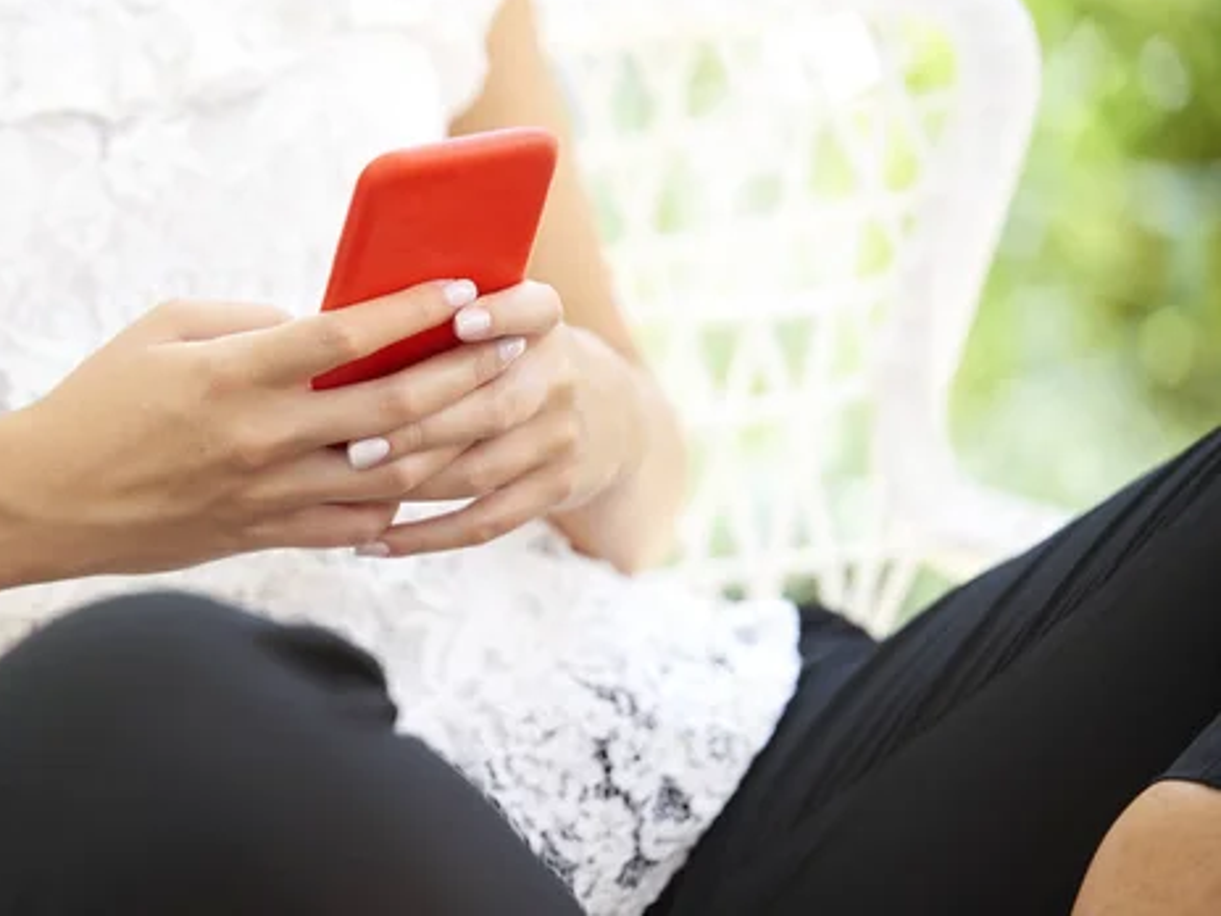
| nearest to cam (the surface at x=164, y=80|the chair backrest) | The surface at x=164, y=80. |
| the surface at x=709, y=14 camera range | 133.0 centimeters. |
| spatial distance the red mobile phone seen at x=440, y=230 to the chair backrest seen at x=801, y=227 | 54.6 centimeters. |
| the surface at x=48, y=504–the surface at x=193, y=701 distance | 14.7 centimeters. |
